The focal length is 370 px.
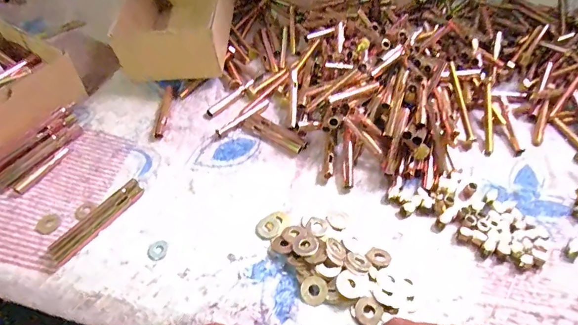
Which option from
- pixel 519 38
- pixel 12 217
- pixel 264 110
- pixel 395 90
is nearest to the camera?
pixel 12 217

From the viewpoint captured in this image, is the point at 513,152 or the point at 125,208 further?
the point at 513,152

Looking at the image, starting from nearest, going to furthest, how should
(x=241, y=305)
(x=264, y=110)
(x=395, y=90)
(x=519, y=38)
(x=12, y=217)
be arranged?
1. (x=241, y=305)
2. (x=12, y=217)
3. (x=395, y=90)
4. (x=264, y=110)
5. (x=519, y=38)

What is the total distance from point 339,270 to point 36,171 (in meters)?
0.342

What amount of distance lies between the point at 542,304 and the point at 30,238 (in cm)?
49.8

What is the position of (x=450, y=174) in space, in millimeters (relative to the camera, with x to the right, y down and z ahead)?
(187, 13, 425)

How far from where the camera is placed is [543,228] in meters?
0.383

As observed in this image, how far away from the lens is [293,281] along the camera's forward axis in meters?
0.349

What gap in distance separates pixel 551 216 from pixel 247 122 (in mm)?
365

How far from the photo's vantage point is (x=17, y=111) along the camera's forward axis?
1.351 ft

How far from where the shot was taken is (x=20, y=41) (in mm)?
473

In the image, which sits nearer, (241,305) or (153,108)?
(241,305)

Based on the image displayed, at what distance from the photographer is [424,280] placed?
35.1cm

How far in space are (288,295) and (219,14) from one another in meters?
0.389

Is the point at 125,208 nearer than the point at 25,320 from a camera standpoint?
Yes

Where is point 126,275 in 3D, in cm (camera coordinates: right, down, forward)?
(-15.4, 10.7, 34.8)

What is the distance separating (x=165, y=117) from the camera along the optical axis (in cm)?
47.1

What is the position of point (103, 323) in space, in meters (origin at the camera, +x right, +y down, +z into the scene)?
(-0.170, 0.148, 0.337)

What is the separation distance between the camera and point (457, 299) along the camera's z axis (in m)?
0.342

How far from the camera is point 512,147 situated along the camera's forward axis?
18.18 inches

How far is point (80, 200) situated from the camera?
0.397 metres

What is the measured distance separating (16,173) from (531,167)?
1.939 feet

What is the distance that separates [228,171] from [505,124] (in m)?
0.358
